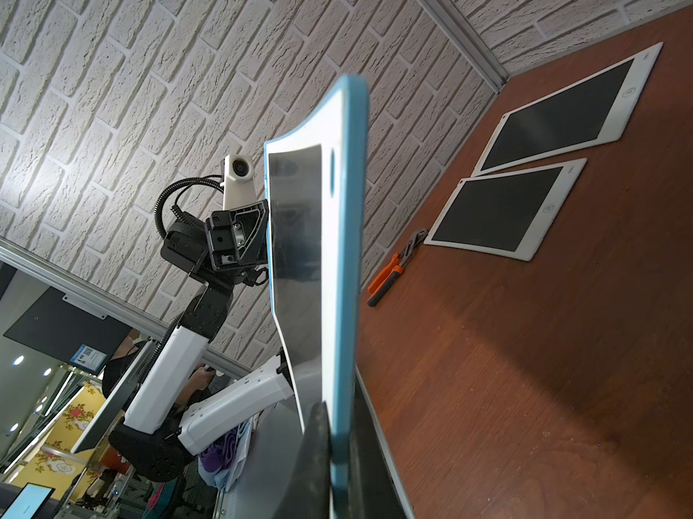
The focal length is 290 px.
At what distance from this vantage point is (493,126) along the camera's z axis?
0.635 m

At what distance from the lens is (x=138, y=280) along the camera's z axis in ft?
2.421

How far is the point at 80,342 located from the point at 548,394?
1.043 metres

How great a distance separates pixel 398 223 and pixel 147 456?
2.320 feet

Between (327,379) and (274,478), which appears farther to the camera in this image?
(274,478)

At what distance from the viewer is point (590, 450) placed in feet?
0.796

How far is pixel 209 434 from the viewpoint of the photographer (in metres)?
0.506

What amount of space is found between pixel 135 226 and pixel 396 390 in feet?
2.277

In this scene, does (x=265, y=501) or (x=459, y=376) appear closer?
(x=459, y=376)

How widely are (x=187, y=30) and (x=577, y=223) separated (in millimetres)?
796

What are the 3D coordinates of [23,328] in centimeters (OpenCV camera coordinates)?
(-82.5, 16.5, 73.8)

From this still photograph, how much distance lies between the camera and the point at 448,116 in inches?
30.65

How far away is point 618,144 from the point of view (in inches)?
14.29

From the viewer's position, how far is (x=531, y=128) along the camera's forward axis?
0.520 m

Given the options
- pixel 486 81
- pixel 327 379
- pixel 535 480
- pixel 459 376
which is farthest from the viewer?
pixel 486 81

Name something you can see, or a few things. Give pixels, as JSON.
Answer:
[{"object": "tablet", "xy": [315, 269]}]

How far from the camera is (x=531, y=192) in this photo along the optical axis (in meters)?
0.441

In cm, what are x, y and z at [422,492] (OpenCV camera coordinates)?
(8.8, 25.3, 34.3)
